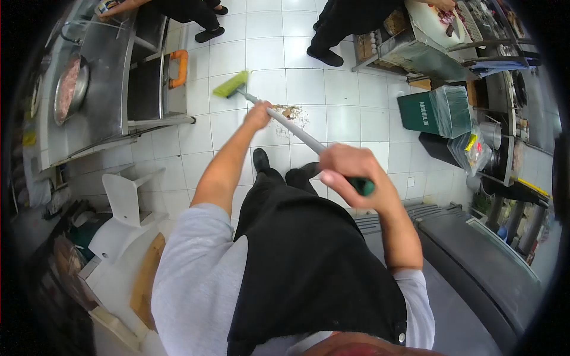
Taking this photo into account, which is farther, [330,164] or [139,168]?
[139,168]

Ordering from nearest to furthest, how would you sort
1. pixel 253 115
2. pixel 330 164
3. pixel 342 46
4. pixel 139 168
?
pixel 330 164
pixel 253 115
pixel 342 46
pixel 139 168

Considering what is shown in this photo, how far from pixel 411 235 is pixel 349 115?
4.240 ft

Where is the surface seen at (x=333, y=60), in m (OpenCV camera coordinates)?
(0.362, -0.948, 1.209)

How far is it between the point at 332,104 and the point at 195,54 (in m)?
1.23

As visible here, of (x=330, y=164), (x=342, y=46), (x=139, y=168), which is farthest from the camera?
(x=139, y=168)

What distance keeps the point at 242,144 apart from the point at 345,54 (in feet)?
4.41

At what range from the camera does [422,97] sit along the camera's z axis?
100.5 centimetres

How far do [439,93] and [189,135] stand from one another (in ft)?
6.18

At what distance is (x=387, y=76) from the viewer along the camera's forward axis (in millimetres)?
1301

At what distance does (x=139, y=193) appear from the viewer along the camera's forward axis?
140.7 centimetres

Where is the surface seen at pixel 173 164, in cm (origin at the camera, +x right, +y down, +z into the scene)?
(-98.4, -12.6, 135.4)

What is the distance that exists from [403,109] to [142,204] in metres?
2.67

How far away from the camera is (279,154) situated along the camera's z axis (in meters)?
1.39

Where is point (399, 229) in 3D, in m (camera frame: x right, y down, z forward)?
(0.208, 0.094, 0.285)

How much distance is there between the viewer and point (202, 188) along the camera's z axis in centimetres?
36.3

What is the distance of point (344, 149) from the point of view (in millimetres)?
264

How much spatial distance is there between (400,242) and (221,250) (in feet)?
1.05

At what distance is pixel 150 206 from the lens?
1.44 metres

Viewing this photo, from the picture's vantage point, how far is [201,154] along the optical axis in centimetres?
132.6

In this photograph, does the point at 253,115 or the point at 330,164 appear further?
the point at 253,115

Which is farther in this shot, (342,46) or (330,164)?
(342,46)

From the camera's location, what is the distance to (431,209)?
4.544 ft
